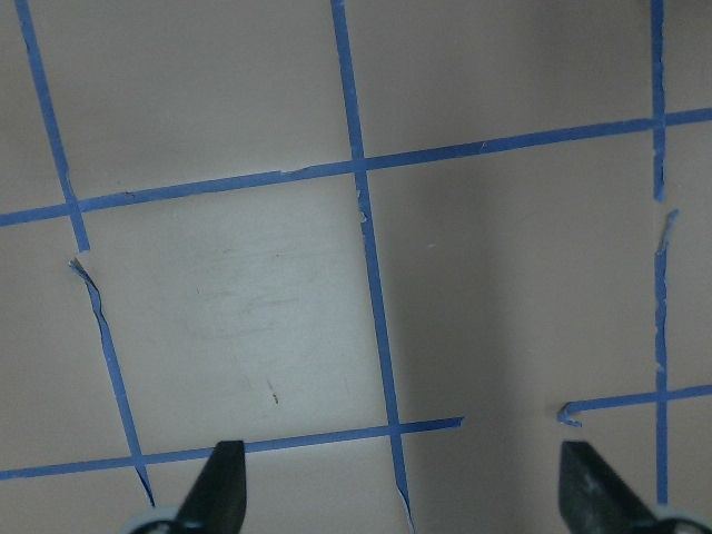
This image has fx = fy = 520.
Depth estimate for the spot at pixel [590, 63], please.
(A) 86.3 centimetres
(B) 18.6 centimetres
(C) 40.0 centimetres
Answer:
(C)
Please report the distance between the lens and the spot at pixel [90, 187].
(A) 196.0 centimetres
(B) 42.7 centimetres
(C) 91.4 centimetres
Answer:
(B)
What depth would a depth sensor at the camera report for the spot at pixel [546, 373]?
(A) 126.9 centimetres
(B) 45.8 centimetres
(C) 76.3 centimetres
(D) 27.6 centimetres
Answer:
(B)
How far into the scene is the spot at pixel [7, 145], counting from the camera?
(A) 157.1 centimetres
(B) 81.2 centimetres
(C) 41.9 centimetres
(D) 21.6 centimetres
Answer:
(C)
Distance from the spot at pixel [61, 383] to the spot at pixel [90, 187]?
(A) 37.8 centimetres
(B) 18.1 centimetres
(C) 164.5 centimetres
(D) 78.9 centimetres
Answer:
(B)
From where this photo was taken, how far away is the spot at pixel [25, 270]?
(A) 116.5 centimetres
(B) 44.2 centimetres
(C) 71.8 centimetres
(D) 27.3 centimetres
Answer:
(B)
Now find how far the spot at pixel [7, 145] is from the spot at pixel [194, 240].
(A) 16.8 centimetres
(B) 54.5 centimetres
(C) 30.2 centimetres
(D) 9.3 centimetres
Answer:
(A)
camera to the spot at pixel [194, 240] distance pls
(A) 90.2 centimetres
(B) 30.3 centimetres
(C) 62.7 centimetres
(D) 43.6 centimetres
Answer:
(D)
